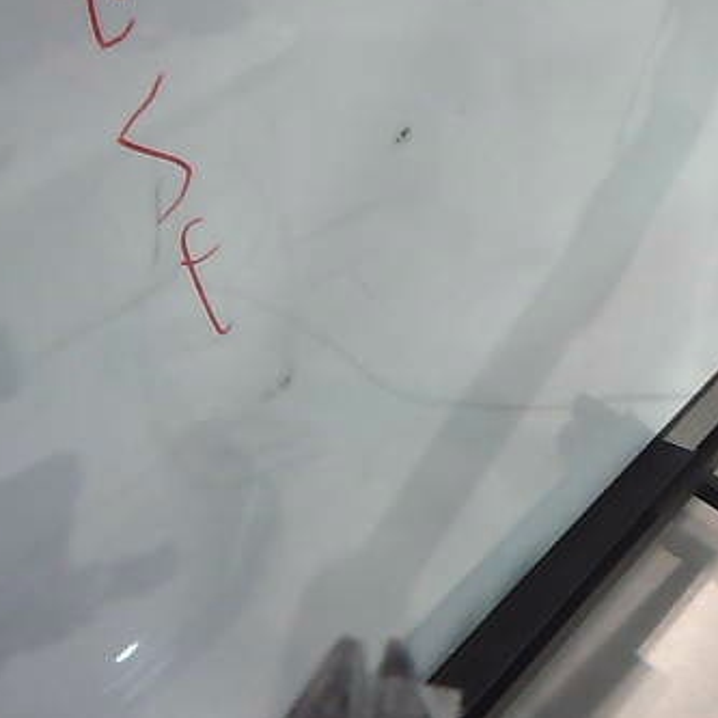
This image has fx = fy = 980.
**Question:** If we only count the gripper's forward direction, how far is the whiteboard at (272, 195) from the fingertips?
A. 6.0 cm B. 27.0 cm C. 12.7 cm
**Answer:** B

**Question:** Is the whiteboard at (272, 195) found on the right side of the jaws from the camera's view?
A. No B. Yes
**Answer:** A

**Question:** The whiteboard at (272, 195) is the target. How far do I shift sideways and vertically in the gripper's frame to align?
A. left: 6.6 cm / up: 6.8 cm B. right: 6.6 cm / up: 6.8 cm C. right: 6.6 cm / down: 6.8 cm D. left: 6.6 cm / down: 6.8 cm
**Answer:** D

